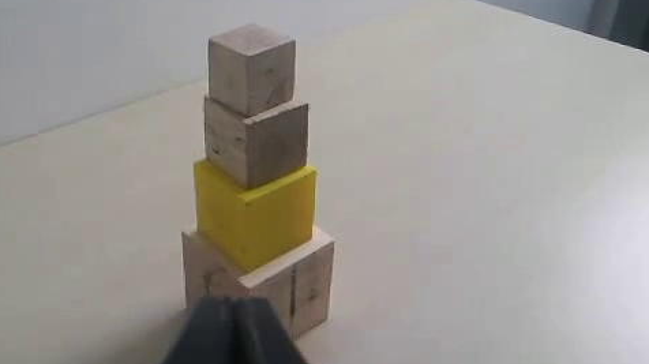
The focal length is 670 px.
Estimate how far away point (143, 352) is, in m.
0.492
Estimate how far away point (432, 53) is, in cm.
91.9
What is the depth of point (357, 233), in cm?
60.2
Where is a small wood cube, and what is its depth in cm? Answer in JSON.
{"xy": [251, 59], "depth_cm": 38.6}
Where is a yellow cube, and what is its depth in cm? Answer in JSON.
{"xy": [257, 222], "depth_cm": 43.0}
